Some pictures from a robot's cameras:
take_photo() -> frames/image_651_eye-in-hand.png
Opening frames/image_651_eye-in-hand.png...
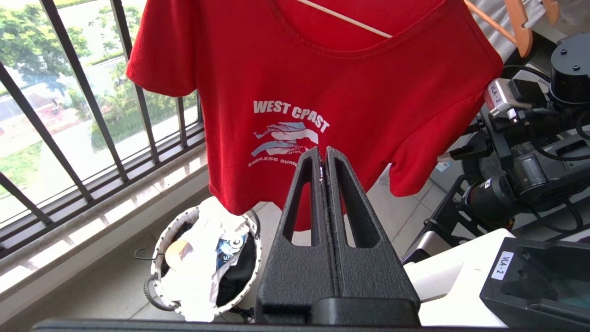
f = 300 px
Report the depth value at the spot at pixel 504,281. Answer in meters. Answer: 0.298 m
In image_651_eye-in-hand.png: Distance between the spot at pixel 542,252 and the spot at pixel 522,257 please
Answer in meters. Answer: 0.019 m
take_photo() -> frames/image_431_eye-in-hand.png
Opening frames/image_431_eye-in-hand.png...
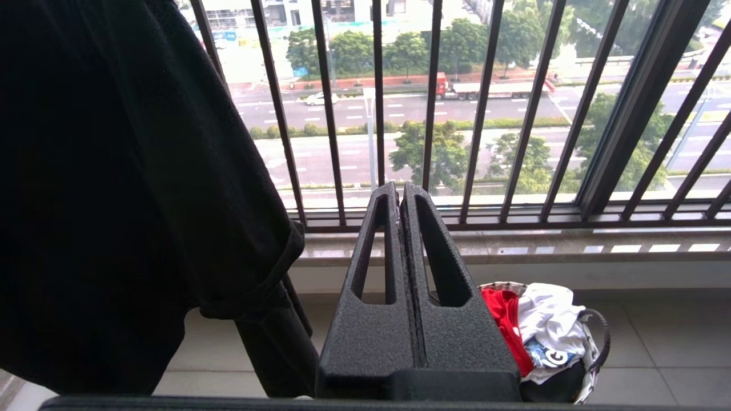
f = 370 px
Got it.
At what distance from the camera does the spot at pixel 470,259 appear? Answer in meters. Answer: 1.260 m
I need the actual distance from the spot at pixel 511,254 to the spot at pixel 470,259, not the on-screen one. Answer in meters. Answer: 0.146 m
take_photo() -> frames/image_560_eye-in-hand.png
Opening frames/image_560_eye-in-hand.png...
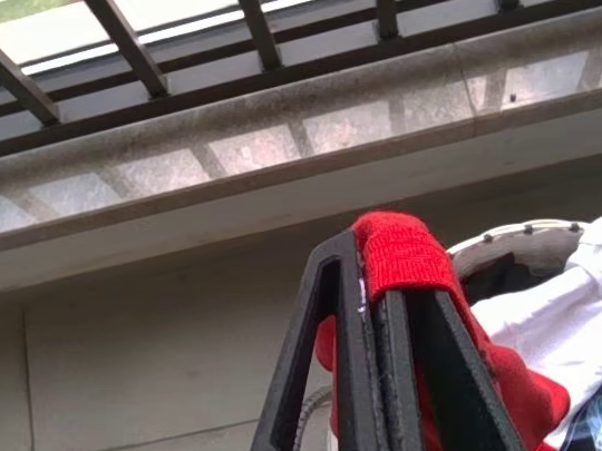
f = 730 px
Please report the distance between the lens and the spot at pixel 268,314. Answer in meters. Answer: 1.108 m
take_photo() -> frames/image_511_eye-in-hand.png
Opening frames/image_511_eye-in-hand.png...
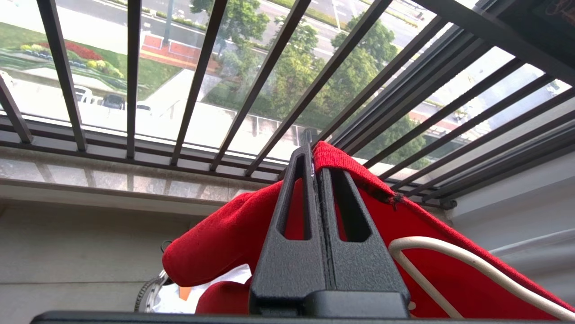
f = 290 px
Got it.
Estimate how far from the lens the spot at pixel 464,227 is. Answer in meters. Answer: 1.435 m
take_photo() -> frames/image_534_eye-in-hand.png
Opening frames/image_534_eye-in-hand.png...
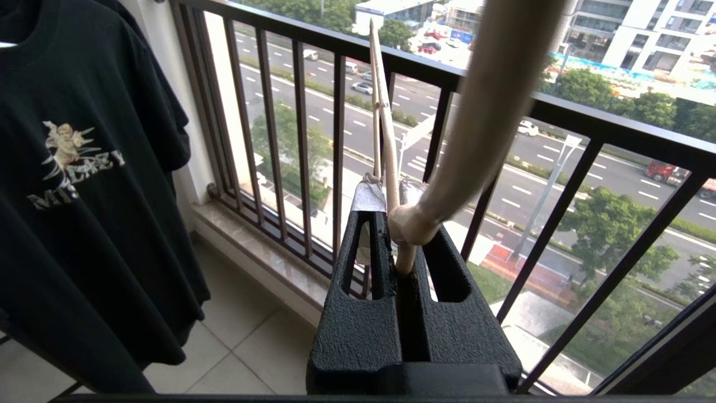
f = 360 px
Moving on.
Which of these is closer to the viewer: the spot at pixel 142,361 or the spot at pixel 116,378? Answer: the spot at pixel 116,378
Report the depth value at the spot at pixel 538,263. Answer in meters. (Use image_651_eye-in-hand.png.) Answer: 0.315 m
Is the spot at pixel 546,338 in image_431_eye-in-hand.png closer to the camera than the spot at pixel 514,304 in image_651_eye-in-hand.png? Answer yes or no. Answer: no
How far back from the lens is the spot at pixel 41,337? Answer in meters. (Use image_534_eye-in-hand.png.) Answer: 0.520 m
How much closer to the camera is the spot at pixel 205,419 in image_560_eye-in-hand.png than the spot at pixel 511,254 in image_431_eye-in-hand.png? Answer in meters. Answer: 0.192 m
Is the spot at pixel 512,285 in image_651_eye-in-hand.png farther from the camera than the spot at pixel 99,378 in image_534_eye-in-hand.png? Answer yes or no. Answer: no
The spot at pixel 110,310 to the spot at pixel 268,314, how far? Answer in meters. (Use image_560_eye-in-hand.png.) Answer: 0.248 m
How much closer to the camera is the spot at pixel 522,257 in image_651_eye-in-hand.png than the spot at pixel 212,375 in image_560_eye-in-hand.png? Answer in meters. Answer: 0.781 m
